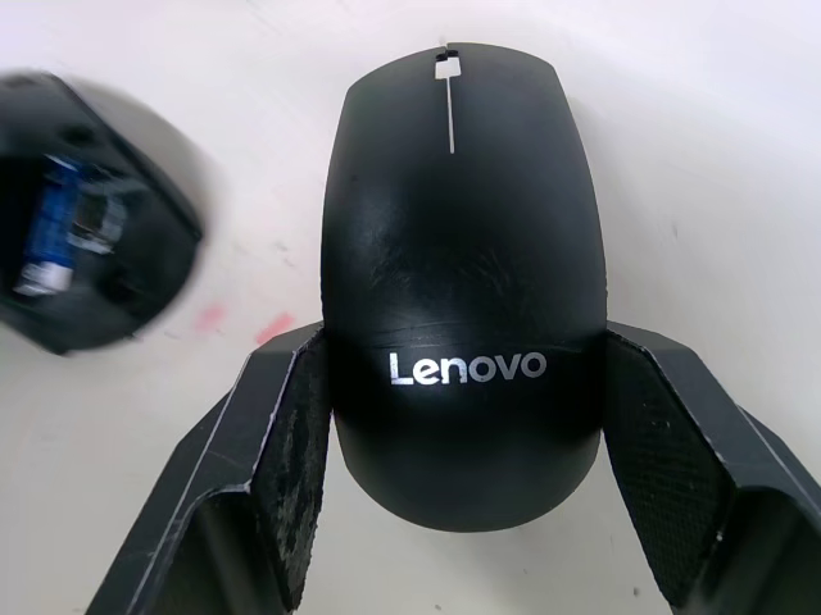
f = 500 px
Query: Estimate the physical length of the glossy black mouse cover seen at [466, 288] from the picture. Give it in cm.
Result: 9.6
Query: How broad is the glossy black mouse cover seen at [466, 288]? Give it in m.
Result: 0.053
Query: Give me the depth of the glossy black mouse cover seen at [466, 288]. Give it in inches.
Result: 3.3
